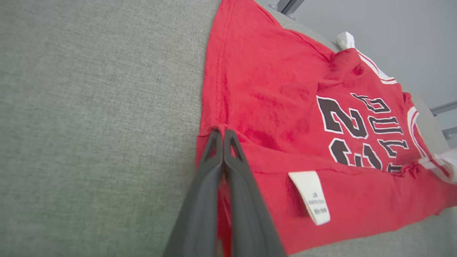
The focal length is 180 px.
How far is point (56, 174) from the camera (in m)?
0.089
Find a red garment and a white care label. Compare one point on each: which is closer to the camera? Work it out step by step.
Red garment: pixel (311, 109), depth ≈ 18.0 cm
White care label: pixel (305, 179), depth ≈ 12.0 cm
Depths: 12.0 < 18.0
Closer: white care label
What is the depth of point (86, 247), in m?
0.084
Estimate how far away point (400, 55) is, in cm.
63.6
